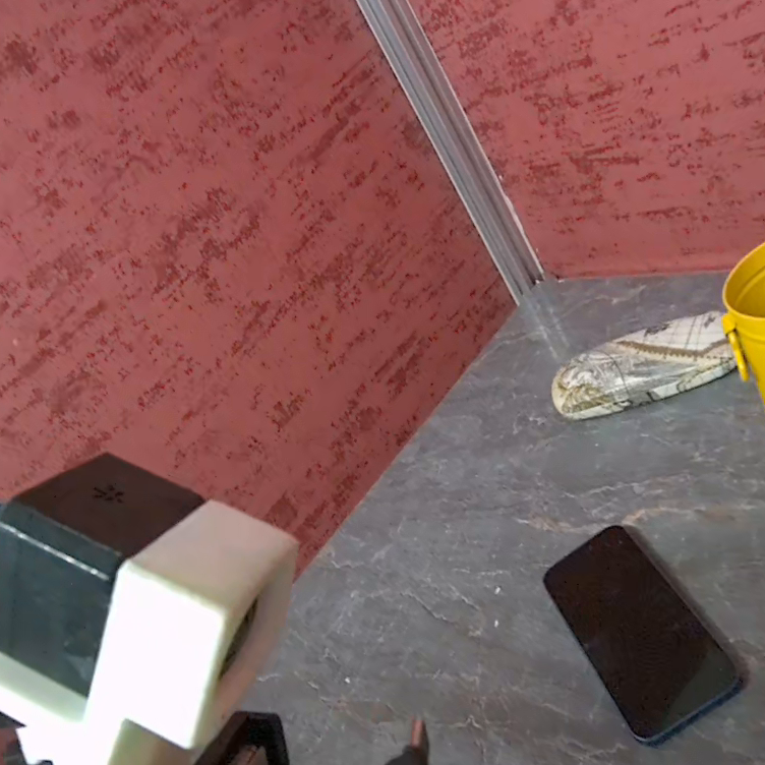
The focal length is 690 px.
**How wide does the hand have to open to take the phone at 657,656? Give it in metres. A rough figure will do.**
0.07 metres

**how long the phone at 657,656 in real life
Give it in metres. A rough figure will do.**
0.14 metres

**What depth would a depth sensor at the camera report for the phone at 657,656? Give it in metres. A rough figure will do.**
0.42 metres

